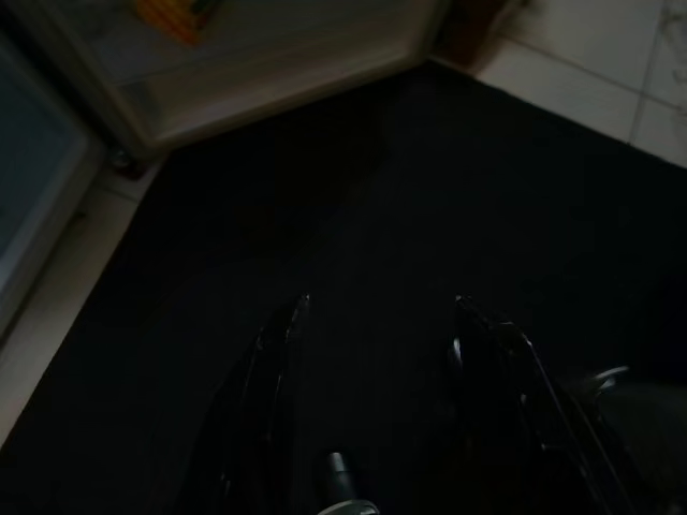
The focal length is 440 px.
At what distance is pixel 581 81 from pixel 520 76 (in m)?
0.126

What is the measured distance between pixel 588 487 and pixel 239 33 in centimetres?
43.6

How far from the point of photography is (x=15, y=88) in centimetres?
47.7

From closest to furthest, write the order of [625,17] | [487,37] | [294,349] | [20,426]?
[294,349] → [20,426] → [487,37] → [625,17]

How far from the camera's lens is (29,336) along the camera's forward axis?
59.4 cm

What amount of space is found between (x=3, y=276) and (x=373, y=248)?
0.497 meters

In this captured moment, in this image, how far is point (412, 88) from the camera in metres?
0.787

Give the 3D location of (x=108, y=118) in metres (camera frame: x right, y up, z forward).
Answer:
(-0.295, 0.169, 0.535)

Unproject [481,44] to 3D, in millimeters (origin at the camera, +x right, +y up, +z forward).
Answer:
(234, 367, 752)

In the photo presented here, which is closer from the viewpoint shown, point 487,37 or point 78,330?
point 78,330

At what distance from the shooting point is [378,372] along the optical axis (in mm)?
636

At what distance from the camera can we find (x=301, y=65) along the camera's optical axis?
0.647 metres

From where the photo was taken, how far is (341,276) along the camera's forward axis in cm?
67.1

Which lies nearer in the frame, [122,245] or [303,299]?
[303,299]

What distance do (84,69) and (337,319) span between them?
438 mm

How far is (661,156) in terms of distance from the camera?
2.692 feet

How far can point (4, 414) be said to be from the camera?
1.857 feet
